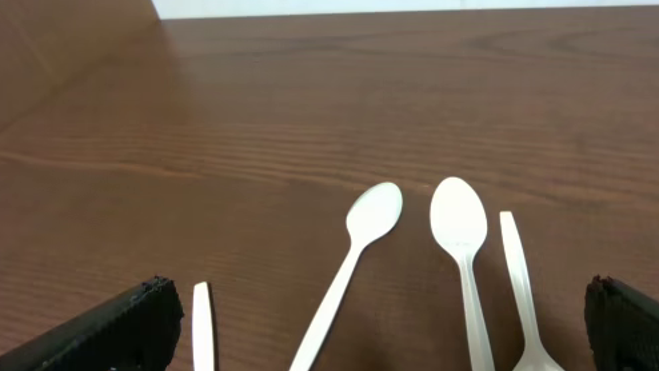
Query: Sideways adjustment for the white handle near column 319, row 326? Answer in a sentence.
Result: In the left-right direction, the white handle near column 319, row 326 is displaced from the claw by 0.034 m to the left.
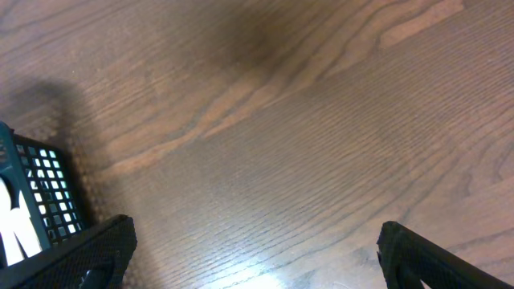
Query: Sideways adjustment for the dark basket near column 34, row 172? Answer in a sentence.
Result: In the left-right direction, the dark basket near column 34, row 172 is displaced from the claw by 0.211 m to the left.
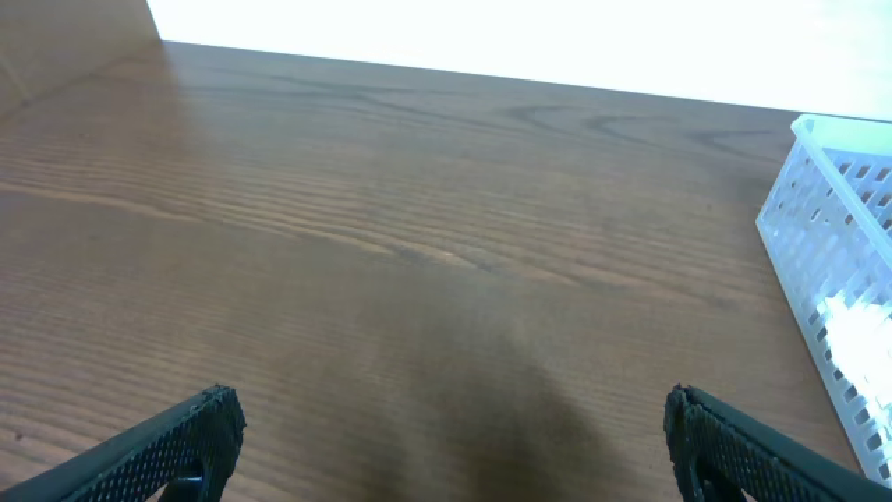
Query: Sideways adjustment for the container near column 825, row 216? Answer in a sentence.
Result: In the left-right direction, the container near column 825, row 216 is displaced from the claw by 0.233 m to the right.
